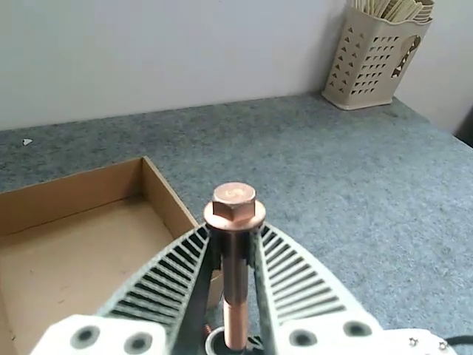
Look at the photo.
Prompt: Please work out how wide the bolt at pixel 234,203 is. [centimeters]
Response: 1.5 cm

Prompt: Which of these two is further from the camera: the perforated basket at pixel 373,55, the bolt at pixel 234,203?
Response: The perforated basket

